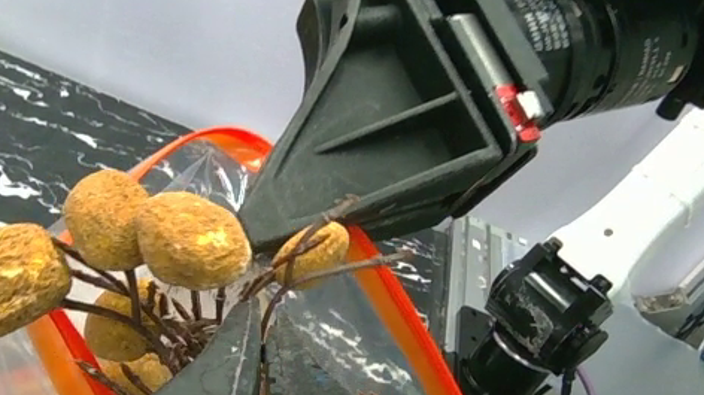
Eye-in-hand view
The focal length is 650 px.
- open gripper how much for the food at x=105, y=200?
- The food at x=105, y=200: about 0.6 in.
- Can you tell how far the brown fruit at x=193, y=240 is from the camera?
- The brown fruit at x=193, y=240 sits about 5.1 in away.
